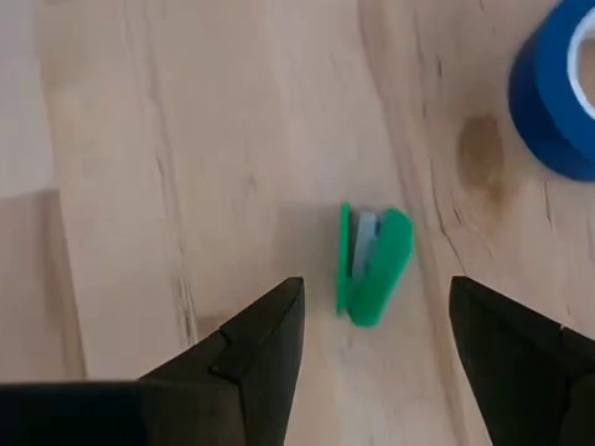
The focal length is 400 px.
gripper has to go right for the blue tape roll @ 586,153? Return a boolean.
True
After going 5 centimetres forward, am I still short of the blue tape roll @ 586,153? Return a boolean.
False
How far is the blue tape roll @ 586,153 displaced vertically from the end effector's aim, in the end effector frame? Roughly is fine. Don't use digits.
Up by three centimetres
